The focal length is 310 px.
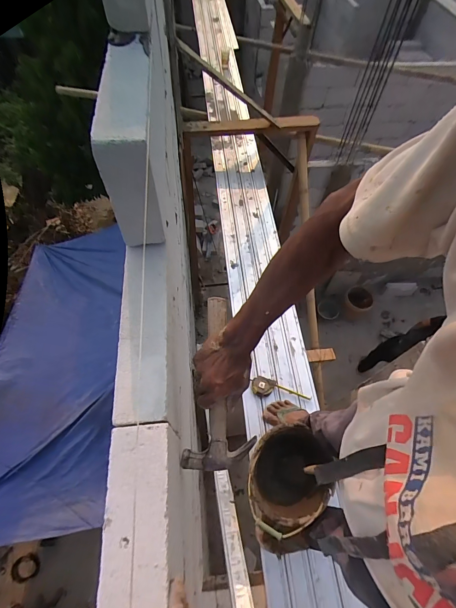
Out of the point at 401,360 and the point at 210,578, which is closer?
the point at 210,578

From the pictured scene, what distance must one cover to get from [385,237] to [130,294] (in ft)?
1.293

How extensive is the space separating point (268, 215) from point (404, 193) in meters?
1.864

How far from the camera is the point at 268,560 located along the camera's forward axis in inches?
41.58

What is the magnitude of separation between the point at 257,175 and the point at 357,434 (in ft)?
7.182

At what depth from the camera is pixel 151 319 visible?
502 mm

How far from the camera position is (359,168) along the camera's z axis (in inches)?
93.26

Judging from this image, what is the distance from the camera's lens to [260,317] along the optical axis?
49.3cm

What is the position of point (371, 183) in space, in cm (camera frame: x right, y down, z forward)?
(15.0, -12.6, 32.7)

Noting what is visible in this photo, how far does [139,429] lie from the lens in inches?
16.49

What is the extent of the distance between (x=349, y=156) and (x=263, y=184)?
69.3 centimetres

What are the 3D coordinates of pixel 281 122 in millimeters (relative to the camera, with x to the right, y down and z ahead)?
(399, -1364, 2353)

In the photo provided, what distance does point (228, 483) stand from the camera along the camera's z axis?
2.310 feet

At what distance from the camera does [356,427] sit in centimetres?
43.0

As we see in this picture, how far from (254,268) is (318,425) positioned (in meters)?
0.964

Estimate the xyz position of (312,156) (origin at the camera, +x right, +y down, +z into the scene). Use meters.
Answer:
(0.663, -1.160, 2.471)

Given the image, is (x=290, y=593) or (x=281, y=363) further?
(x=281, y=363)

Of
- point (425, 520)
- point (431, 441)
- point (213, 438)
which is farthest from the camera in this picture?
point (213, 438)

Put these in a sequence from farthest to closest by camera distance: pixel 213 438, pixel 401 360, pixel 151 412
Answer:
pixel 401 360, pixel 213 438, pixel 151 412

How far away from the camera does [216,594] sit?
1.064 meters

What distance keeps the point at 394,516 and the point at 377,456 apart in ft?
0.264

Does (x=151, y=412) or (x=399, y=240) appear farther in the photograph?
(x=151, y=412)

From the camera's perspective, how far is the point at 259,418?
128.6 centimetres
